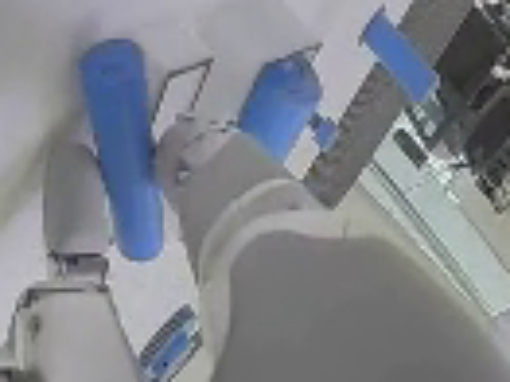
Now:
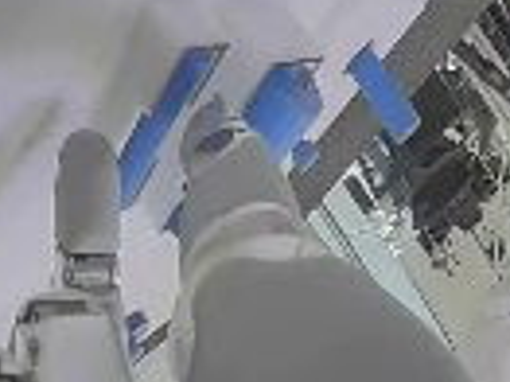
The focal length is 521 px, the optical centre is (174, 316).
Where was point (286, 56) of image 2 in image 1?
[278, 53]
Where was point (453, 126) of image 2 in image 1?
[500, 63]
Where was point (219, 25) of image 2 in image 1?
[203, 41]
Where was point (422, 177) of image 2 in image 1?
[473, 120]
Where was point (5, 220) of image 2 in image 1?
[30, 255]
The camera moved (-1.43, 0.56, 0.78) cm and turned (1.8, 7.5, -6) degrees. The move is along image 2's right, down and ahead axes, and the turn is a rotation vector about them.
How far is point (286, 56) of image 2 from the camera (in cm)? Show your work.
Same point in image 1: (278, 53)
Lens distortion: too large to triangulate
Depth ≈ 13.9 cm
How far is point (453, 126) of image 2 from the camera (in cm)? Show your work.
Same point in image 1: (500, 63)
Lens distortion: too large to triangulate
Depth ≈ 169.8 cm
